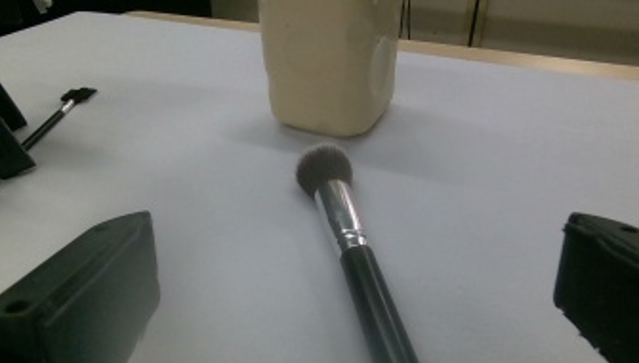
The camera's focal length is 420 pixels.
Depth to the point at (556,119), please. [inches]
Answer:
12.5in
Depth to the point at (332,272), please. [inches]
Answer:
8.1in
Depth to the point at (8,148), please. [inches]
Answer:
10.7in
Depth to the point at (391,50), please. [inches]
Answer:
11.8in
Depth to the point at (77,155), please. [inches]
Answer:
12.0in
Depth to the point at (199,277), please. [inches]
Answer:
8.1in
